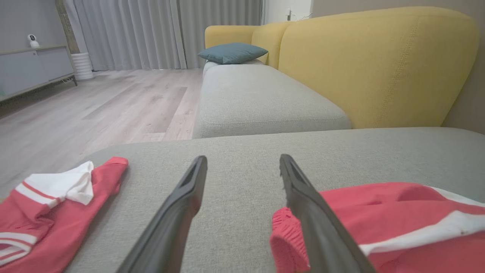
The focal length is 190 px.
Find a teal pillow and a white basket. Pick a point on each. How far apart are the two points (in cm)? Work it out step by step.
Teal pillow: pixel (233, 53), depth ~ 156.6 cm
White basket: pixel (81, 61), depth ~ 251.3 cm
Difference in the image plane ~ 223.5 cm
Depth difference = 251.3 - 156.6 = 94.7 cm
Distance = sqrt(difference in the image plane**2 + depth difference**2) = sqrt(223.5**2 + 94.7**2) = 242.7 cm
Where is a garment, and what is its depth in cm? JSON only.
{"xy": [415, 225], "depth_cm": 15.6}
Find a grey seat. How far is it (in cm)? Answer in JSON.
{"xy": [433, 156], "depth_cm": 34.6}
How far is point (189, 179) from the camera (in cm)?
9.1
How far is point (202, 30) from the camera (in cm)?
322.9
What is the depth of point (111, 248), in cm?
20.2
